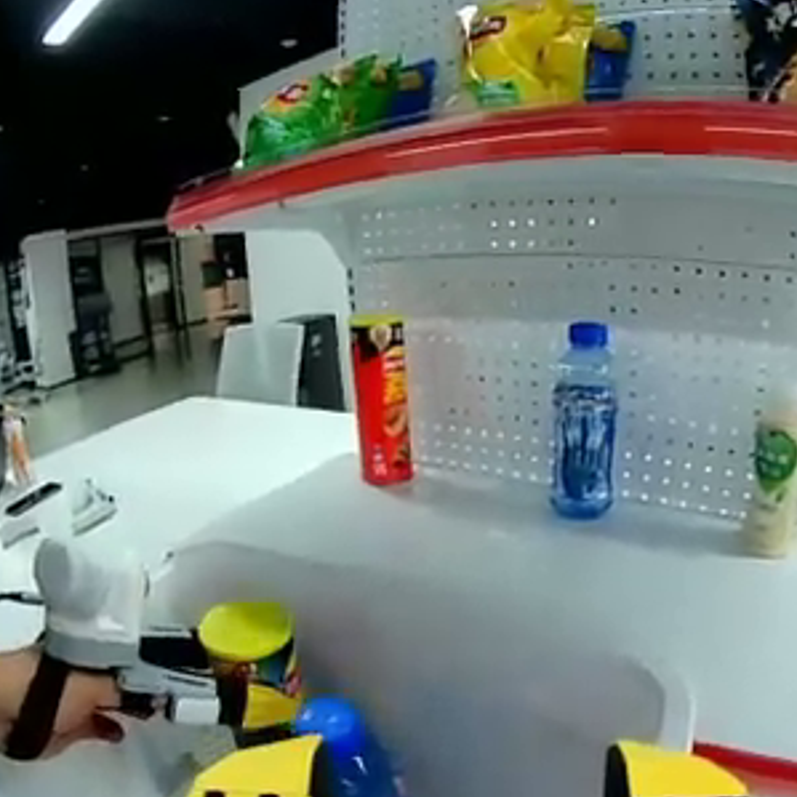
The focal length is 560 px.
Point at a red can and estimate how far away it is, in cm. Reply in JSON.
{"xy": [382, 398], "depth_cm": 67.0}
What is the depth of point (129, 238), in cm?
564.6
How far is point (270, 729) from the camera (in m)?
0.336
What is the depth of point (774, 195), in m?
0.461
